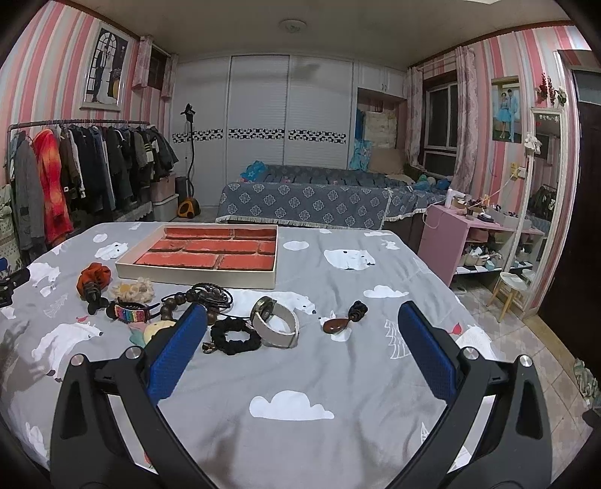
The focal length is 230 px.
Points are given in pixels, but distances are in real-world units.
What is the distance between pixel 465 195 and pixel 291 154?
2.56 m

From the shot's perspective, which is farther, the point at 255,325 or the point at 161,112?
the point at 161,112

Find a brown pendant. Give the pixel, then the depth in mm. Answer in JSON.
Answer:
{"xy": [338, 323], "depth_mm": 304}

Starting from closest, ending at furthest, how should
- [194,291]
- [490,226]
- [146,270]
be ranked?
[194,291] < [146,270] < [490,226]

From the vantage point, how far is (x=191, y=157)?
3.17 metres

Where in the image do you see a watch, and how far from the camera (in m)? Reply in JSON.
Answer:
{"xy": [275, 319], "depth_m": 0.316}

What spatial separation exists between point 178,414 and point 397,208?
1.87 metres

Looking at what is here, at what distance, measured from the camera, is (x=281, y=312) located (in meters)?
0.32

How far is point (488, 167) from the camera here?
5.568ft

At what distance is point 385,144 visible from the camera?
3482mm

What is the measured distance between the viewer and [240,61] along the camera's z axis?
277.7 cm

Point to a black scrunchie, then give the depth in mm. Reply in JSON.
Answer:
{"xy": [234, 335], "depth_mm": 279}

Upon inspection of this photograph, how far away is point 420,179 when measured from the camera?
2.70 metres

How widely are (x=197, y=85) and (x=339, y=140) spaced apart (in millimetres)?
2489

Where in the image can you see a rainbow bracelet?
[130, 312]

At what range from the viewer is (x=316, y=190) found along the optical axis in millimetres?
1653

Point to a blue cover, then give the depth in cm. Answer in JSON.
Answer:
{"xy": [312, 199], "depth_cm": 167.2}

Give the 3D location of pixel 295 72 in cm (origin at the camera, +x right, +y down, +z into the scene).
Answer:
(-7.5, -257.5, 292.0)

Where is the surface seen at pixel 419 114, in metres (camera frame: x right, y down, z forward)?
(1.781, -1.861, 2.750)

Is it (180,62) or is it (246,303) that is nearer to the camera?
(246,303)

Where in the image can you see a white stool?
(512,285)

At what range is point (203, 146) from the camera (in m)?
3.27

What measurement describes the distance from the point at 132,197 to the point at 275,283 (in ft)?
7.72
